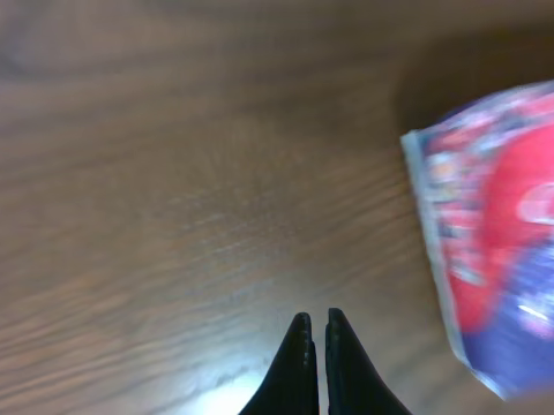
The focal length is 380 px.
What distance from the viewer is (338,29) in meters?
0.205

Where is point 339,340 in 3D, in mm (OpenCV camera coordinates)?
(13, 27, 75)

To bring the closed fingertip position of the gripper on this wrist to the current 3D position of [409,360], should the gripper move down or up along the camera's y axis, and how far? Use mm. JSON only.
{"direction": "down", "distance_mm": 51}

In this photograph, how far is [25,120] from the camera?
0.220 meters

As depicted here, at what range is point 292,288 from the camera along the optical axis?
209 millimetres

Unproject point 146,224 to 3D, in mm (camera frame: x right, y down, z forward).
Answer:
(-72, 9, 216)

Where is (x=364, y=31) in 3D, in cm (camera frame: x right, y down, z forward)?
(4.9, -9.8, 20.4)

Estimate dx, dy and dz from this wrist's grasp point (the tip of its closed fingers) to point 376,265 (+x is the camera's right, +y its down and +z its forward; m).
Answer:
(0.047, -0.002, 0.110)

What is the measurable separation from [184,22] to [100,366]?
0.650ft

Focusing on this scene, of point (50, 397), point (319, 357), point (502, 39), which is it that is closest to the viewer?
point (319, 357)

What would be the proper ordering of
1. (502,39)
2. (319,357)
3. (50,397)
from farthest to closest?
1. (50,397)
2. (502,39)
3. (319,357)

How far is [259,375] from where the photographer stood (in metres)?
0.211

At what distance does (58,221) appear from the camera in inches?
8.66

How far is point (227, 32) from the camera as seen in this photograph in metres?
0.210

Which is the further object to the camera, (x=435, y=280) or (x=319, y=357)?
(x=435, y=280)

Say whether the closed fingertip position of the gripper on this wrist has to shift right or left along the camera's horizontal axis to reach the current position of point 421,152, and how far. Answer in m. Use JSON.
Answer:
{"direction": "right", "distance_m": 0.065}

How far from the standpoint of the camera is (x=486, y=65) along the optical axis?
19.8 centimetres

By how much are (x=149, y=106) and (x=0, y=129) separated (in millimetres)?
85

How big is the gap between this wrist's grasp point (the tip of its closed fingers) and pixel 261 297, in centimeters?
11.8

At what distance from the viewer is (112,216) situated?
0.217m

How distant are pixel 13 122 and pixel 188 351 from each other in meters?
0.161

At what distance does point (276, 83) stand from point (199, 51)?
0.046m

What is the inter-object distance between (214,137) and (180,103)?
0.088 feet

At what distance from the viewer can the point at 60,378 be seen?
0.726ft

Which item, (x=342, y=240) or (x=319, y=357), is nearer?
(x=319, y=357)

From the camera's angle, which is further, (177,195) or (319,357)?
(177,195)

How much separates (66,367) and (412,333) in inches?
7.70
